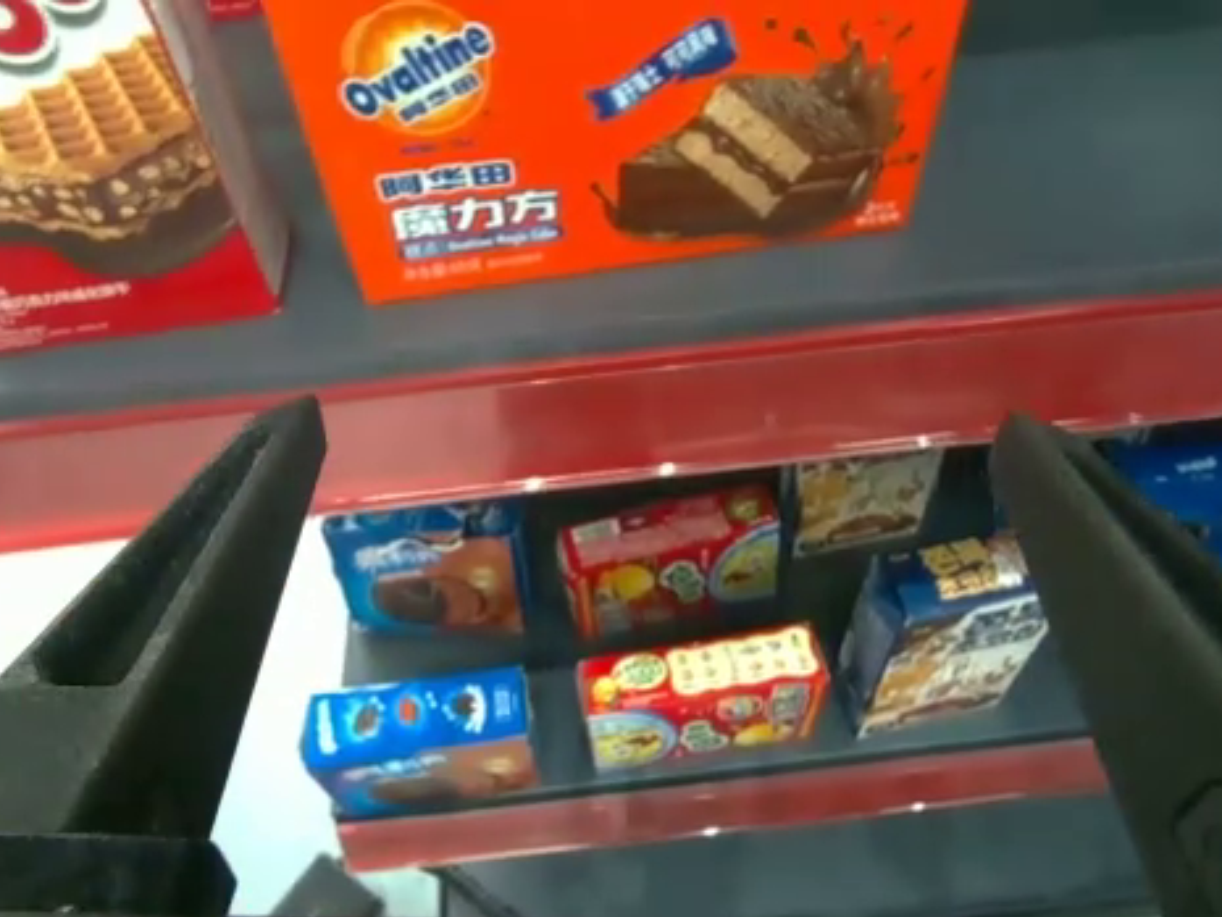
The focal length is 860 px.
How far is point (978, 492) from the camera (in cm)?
65.2
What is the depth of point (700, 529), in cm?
59.4
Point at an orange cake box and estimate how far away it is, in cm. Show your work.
Location: (616, 132)
Opposite edges: (314, 152), (923, 152)
Apparent span = 923 - 314 = 609 px
Actual span ≈ 17.4 cm
Depth = focal length · actual span / apparent span = 860 · 17.4 / 609 = 24.6 cm
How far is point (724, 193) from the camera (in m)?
0.254
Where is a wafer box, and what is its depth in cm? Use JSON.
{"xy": [38, 158], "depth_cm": 22.5}
